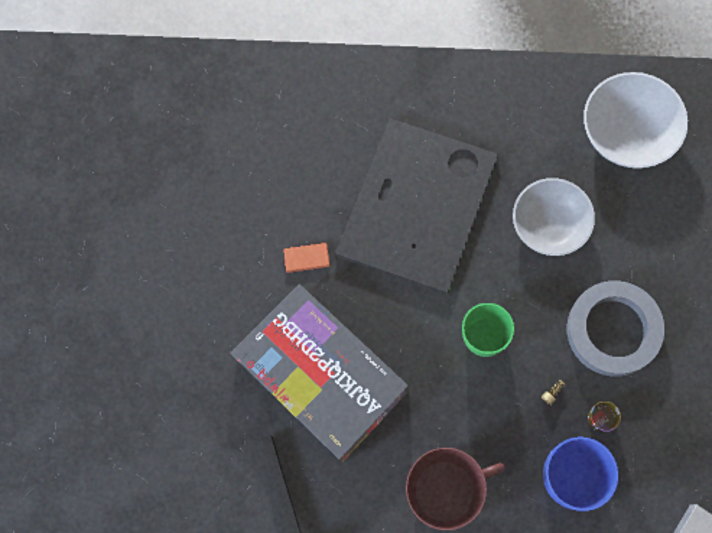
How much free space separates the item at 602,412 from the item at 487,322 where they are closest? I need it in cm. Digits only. 12.4
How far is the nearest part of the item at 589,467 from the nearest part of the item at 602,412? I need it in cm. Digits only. 2.2
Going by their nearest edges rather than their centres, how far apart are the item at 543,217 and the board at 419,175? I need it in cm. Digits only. 4.5
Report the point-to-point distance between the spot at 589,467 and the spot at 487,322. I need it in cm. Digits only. 21.3
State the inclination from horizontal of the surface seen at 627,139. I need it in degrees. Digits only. 0
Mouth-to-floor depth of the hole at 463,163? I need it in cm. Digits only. 0.6
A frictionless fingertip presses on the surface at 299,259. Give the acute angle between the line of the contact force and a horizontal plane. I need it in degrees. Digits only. 90
